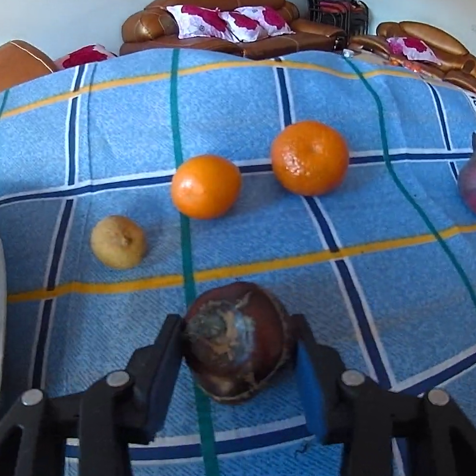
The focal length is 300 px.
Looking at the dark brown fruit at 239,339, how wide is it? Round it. That'd be about 0.04 metres.
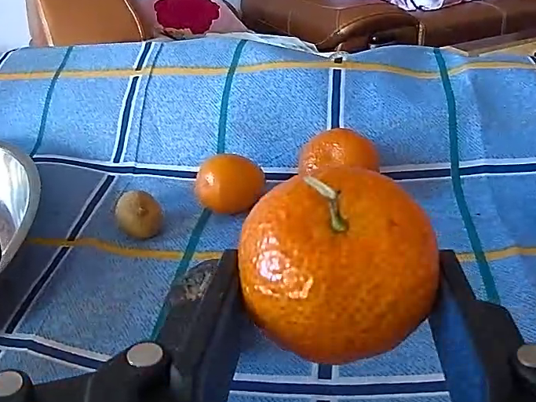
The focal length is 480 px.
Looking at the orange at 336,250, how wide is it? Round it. That'd be about 0.04 metres.
